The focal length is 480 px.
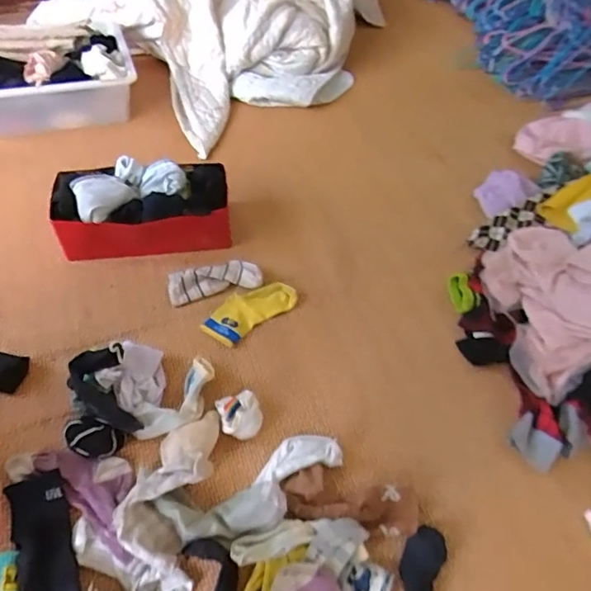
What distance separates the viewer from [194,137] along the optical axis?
1019 millimetres

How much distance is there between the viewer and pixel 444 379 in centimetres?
72.7

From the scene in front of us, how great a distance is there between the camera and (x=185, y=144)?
1.052 m

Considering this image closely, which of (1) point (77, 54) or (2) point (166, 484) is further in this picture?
(1) point (77, 54)

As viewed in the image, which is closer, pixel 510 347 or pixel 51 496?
pixel 51 496

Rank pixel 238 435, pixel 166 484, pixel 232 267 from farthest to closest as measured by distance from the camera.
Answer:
pixel 232 267 > pixel 238 435 > pixel 166 484

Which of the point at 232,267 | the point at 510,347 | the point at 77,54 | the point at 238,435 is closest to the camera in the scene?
the point at 238,435

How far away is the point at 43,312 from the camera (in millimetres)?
763

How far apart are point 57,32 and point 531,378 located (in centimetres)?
110.6

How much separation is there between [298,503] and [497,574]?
0.251 metres

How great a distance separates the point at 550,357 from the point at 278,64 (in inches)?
33.69

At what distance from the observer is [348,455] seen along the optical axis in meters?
0.652

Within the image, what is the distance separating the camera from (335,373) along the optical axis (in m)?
0.737

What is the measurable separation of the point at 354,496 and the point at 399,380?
197 millimetres

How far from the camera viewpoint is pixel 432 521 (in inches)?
24.12

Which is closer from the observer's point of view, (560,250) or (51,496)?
(51,496)

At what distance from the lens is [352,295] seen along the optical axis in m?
0.832

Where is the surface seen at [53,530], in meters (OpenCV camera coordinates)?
(-0.282, 0.273, 0.563)

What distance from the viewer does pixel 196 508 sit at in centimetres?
59.6

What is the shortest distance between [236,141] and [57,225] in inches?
17.40

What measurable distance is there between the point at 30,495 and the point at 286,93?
0.907 metres

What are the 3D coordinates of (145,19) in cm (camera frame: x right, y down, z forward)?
(-34.7, -63.9, 112.1)

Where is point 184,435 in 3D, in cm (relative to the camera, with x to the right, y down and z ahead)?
(-14.4, 18.2, 63.0)
